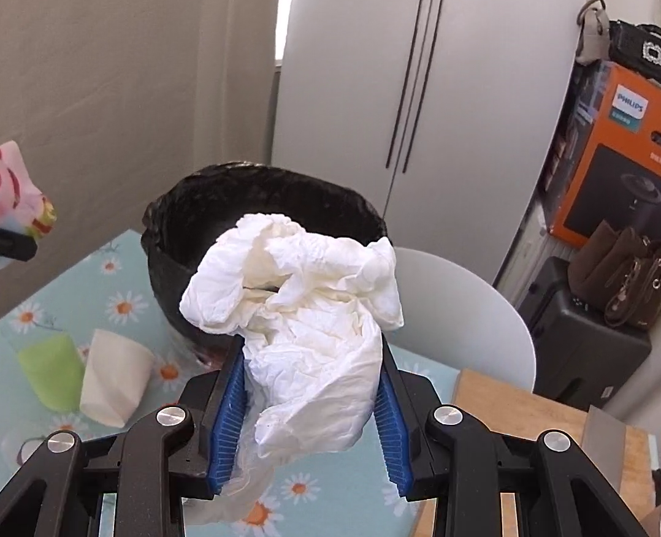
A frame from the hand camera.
How far do you reckon the spot at (469, 184) is from the spot at (261, 53)?
(A) 301 mm (B) 1418 mm (C) 505 mm (D) 846 mm

(D) 846 mm

How far do you reckon the spot at (327, 112) is from the spot at (152, 75)?
(A) 698 mm (B) 383 mm

(A) 698 mm

How far do you reckon the spot at (175, 423) is from the spot at (445, 136)?
(A) 679 mm (B) 1282 mm (C) 2422 mm (D) 359 mm

(B) 1282 mm

Please report the distance between the lens and the spot at (327, 112).
(A) 2443 mm (B) 1290 mm

(B) 1290 mm

Range to the spot at (152, 75)?
(A) 1448 mm (B) 737 mm

(B) 737 mm

